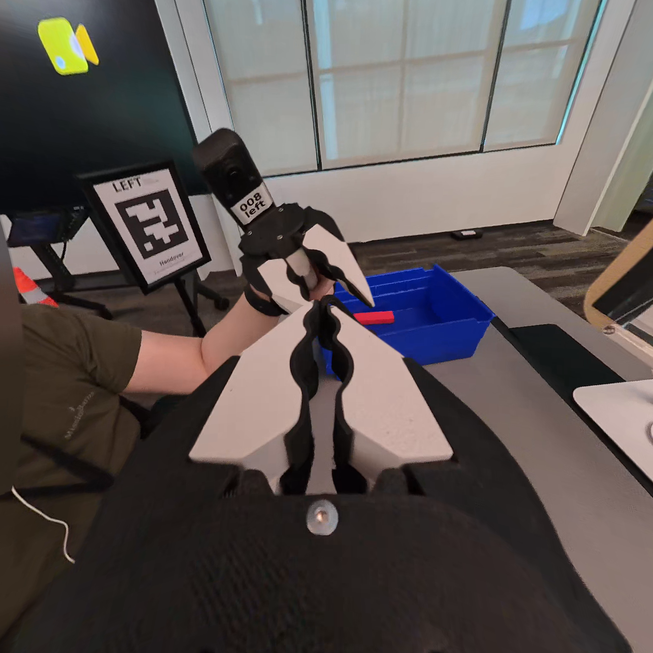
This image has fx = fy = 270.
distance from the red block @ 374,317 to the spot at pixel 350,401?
55.9 centimetres

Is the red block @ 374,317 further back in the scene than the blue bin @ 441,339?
yes

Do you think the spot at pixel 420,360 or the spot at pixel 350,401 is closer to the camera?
the spot at pixel 350,401

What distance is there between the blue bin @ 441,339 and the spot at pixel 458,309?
11.7 centimetres

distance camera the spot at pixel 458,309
55.0 centimetres

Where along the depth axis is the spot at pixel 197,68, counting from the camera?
211.1 centimetres

